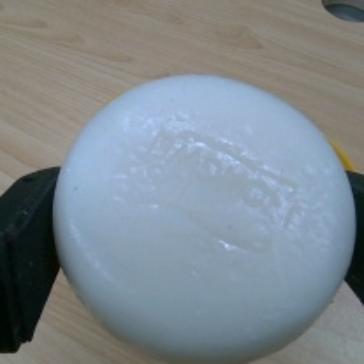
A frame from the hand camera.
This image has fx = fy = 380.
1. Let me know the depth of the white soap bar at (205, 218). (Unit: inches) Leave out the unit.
3.0
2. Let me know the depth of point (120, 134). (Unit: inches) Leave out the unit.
3.2
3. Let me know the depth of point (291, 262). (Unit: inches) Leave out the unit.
2.9
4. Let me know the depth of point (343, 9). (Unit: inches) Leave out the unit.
13.4
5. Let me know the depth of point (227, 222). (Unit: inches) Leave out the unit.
3.0
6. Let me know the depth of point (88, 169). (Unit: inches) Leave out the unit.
3.1
